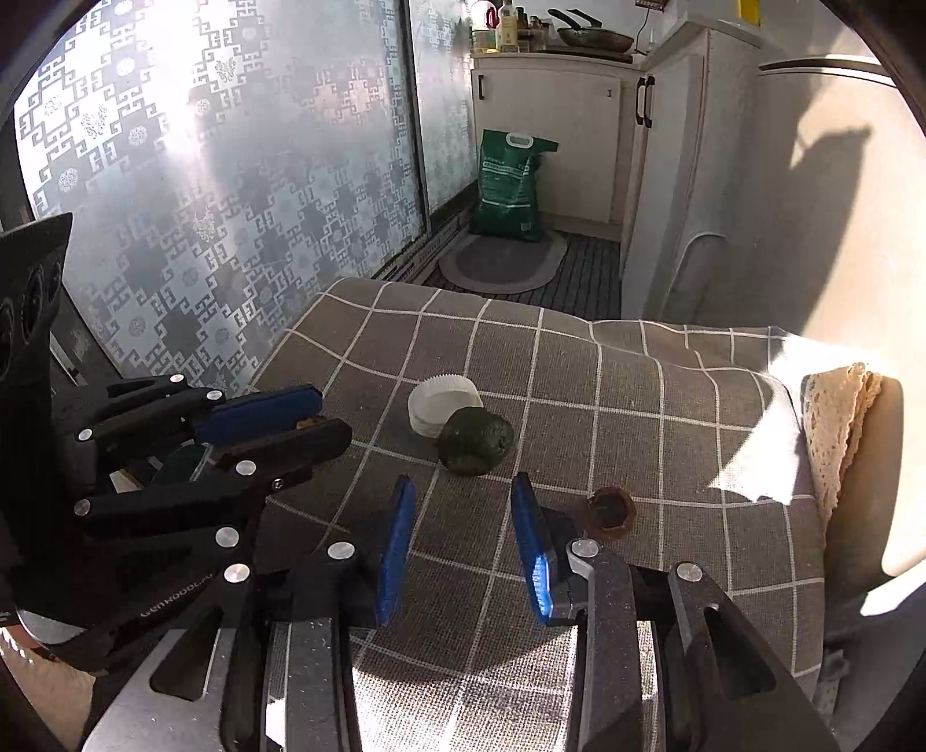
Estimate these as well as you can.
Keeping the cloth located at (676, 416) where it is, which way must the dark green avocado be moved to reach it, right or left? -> right
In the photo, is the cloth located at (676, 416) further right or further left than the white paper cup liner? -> right
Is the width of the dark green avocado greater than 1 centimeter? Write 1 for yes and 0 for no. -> 1
